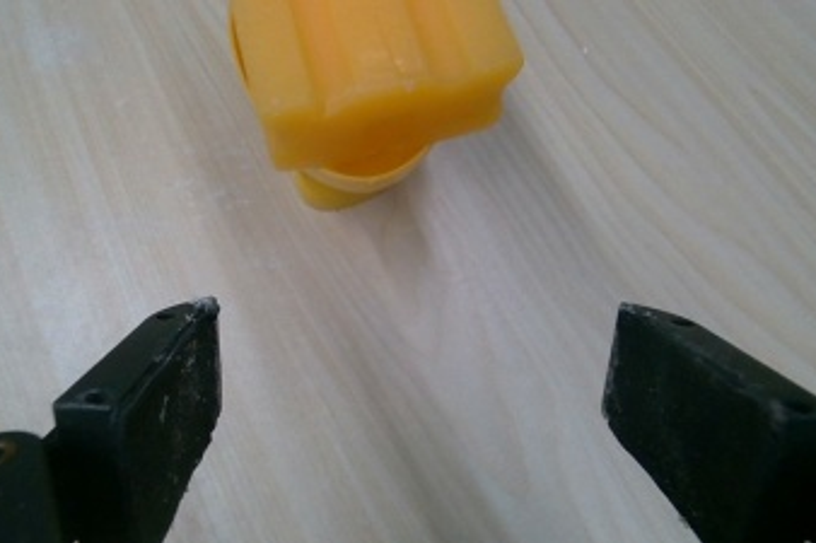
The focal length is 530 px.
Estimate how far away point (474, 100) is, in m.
0.139
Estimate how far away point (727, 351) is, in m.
0.076
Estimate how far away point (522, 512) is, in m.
0.179
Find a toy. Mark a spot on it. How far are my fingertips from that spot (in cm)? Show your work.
Where the fingertips would meet: pixel (402, 329), depth ≈ 11.2 cm
Toy: pixel (372, 85), depth ≈ 13.0 cm
Ahead = object depth - fingertip depth = 13.0 - 11.2 = 1.8 cm
Right of the fingertips ≈ -0.6 cm
Down from the fingertips ≈ -5.9 cm
Straight-line distance = sqrt(ahead^2 + right^2 + down^2) = sqrt(1.8^2 + (-0.6)^2 + (-5.9)^2) = 6.2 cm
